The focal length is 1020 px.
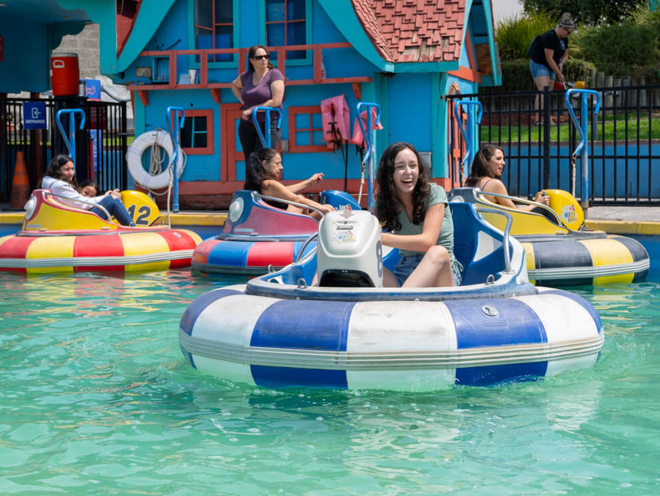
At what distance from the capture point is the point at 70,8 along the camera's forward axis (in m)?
17.0

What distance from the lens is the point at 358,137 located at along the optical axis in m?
15.1

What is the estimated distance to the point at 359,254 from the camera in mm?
6016

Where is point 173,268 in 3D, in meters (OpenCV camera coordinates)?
(-1.80, 0.23, 11.78)

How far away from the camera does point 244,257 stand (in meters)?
10.5

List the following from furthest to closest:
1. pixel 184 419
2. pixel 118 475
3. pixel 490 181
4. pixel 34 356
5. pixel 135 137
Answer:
pixel 135 137, pixel 490 181, pixel 34 356, pixel 184 419, pixel 118 475

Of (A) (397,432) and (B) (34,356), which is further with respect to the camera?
(B) (34,356)

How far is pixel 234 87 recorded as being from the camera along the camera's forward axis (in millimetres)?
13943

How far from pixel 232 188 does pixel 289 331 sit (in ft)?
36.0

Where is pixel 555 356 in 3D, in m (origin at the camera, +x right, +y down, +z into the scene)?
(1.30, 0.62, 5.89)

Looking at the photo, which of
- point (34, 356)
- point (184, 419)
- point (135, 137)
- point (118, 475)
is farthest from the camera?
point (135, 137)

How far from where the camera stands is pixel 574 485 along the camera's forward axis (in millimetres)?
4304

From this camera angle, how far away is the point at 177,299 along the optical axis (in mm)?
9601

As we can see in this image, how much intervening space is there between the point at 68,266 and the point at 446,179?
21.6 ft

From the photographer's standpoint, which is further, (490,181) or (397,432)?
(490,181)

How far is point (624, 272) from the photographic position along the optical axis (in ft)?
32.7

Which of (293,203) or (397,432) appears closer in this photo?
(397,432)

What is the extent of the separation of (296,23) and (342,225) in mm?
10650

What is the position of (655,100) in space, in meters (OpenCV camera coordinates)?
(7.72, -3.50, 23.97)

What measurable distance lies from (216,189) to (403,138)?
3235 mm

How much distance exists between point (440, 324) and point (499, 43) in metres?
22.0

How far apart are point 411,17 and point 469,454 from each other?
1192 centimetres

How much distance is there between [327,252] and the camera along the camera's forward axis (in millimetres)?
6104
